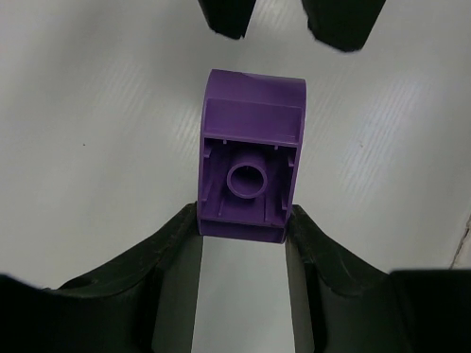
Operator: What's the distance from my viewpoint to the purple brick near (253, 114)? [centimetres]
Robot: approx. 11.3 cm
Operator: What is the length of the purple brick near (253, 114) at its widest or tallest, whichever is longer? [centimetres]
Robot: approx. 5.6 cm
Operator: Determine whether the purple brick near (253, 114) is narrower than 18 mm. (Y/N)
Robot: N
